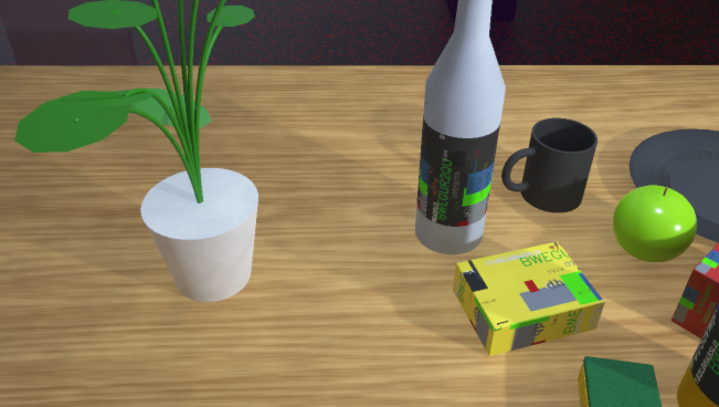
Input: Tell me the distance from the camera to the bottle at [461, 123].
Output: 61.2 centimeters
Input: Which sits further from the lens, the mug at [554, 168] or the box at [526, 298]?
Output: the mug
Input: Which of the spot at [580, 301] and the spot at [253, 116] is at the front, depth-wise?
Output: the spot at [580, 301]
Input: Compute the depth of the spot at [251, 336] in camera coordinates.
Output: 62.9 centimeters
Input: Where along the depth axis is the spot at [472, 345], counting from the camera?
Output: 62.0 centimeters
